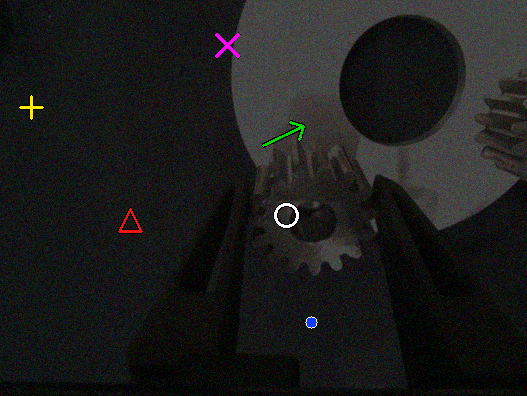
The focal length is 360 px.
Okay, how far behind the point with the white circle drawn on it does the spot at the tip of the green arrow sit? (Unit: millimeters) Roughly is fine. 38 millimeters
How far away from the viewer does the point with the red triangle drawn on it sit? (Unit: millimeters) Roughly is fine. 176 millimeters
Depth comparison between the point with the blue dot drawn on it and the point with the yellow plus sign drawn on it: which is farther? the point with the blue dot drawn on it
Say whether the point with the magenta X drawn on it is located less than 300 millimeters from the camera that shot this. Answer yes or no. yes
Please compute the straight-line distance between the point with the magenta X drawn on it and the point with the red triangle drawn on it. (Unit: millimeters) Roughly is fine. 93 millimeters
